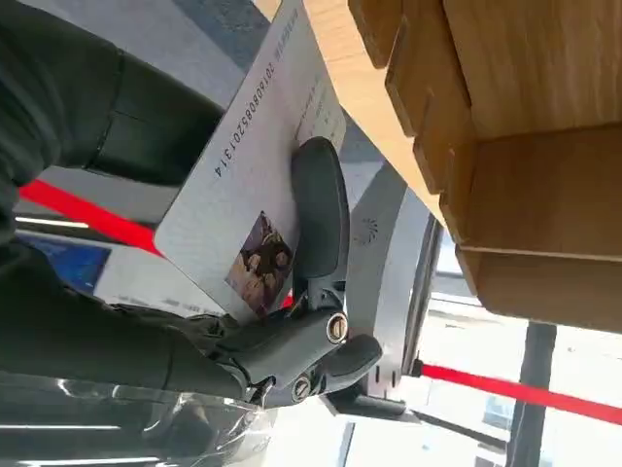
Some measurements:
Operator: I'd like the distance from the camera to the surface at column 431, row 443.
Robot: 3.19 meters
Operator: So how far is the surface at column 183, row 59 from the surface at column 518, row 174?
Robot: 1.74 meters
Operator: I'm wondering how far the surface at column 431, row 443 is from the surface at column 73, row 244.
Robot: 4.65 meters
